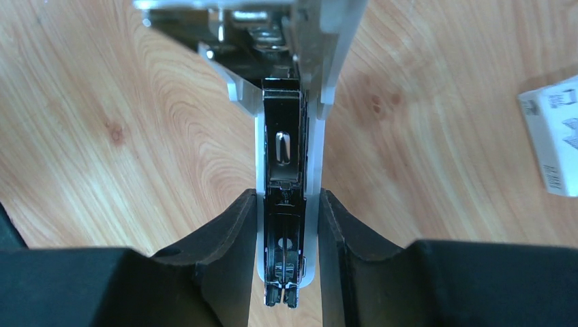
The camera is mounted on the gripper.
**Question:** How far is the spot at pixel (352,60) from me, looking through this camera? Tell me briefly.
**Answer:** 16cm.

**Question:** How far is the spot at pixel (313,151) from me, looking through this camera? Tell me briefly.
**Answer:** 12cm.

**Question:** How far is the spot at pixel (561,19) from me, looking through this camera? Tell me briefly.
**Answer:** 14cm.

